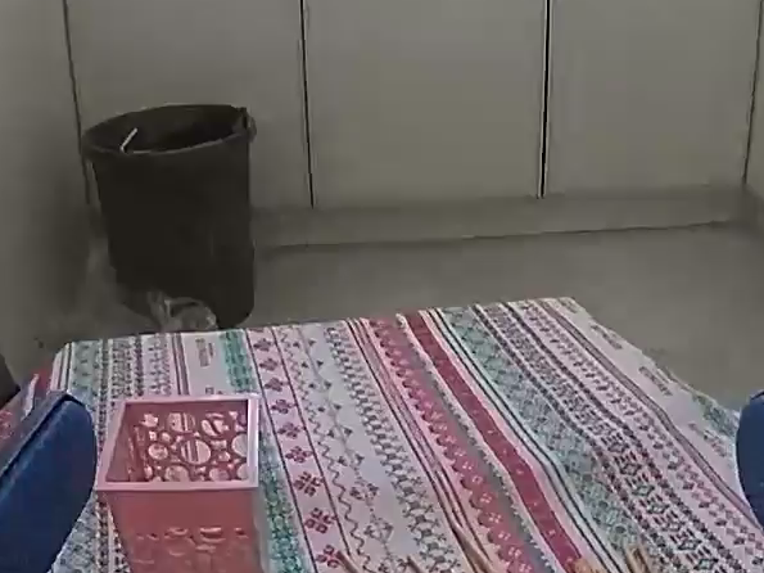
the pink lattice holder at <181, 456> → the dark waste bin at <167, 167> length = 0.679 meters
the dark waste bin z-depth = 1.024 meters
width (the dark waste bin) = 0.215 meters
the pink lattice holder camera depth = 0.401 meters
